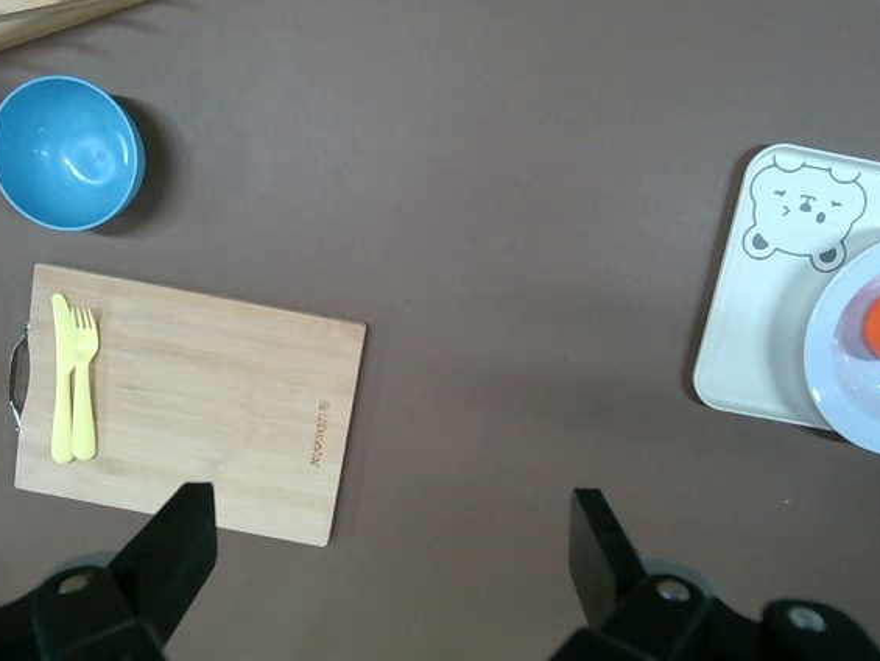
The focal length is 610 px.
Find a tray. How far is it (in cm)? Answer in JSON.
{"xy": [812, 208], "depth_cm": 58.2}
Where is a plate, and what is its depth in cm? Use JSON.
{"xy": [868, 396], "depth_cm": 60.4}
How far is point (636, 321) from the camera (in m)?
0.600
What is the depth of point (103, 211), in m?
0.562
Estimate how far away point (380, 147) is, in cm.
57.9
